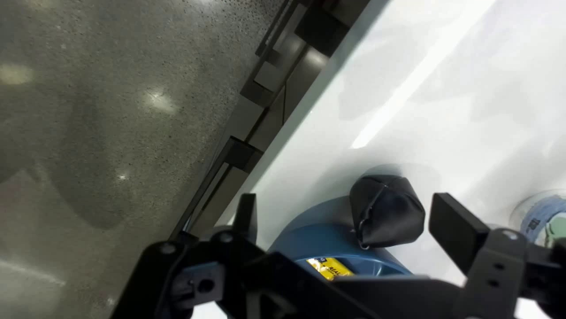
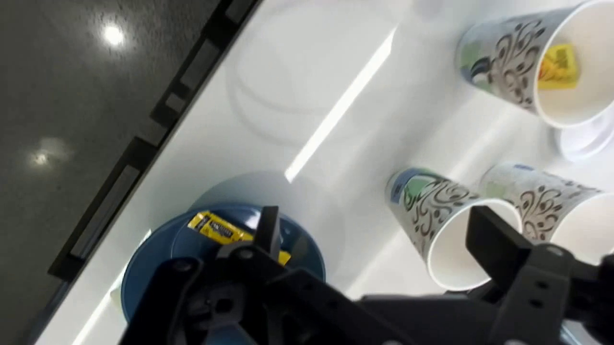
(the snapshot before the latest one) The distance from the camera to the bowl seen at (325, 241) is 25 centimetres.
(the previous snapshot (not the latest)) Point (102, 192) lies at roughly 143 centimetres from the camera.
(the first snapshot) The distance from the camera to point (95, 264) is 171 centimetres.
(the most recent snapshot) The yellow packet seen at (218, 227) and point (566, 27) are 33 centimetres apart.
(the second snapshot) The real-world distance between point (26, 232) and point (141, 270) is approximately 120 centimetres.
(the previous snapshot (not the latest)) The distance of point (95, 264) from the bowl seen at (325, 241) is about 184 centimetres.
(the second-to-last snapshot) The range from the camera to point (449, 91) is 23 centimetres.
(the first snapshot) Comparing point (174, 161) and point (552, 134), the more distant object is point (174, 161).
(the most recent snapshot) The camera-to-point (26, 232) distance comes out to 118 centimetres.
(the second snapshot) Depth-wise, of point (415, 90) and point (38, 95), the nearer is point (415, 90).
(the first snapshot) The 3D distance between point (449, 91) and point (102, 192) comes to 153 centimetres.
